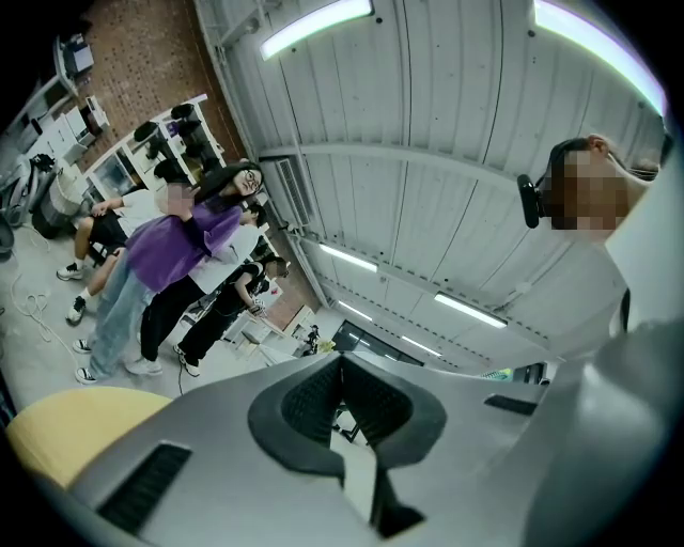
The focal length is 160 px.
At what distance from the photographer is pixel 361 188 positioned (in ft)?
6.78

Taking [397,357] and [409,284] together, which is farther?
[397,357]

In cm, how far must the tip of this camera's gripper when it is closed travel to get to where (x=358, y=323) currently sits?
577.5

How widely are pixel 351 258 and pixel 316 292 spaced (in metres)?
2.87

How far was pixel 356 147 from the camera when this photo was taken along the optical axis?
144.7 cm

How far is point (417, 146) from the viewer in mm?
1279

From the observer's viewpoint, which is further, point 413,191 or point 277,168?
point 277,168

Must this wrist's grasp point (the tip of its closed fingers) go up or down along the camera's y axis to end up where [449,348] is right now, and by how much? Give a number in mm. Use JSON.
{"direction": "down", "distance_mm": 2013}

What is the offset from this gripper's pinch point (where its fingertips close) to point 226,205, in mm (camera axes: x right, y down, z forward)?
(-621, -411, 613)

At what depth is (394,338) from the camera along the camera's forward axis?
5154 millimetres

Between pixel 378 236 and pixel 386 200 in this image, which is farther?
pixel 378 236

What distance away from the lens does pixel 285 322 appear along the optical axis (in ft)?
16.20

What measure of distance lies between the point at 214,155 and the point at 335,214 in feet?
6.64

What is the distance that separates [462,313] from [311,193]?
349.4 centimetres

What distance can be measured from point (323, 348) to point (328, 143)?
2.21 meters

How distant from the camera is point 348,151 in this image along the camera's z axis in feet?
4.97

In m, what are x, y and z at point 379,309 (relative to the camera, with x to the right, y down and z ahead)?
(1.130, 1.067, 4.486)

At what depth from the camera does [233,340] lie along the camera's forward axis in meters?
2.62

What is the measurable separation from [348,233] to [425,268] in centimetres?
150.1

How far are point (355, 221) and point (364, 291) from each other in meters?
2.24

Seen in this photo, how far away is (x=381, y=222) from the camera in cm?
233.7

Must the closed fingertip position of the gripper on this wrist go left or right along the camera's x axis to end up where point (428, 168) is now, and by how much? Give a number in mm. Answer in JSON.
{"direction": "right", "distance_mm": 900}

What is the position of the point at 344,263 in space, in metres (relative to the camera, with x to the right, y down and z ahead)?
(0.100, -0.213, 3.860)

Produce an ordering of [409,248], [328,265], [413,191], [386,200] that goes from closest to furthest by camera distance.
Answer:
[413,191]
[386,200]
[409,248]
[328,265]

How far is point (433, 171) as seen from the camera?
137.6cm

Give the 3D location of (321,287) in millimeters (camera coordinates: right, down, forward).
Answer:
(-641, 523, 5288)

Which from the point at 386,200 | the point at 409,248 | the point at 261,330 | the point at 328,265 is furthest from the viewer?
the point at 328,265
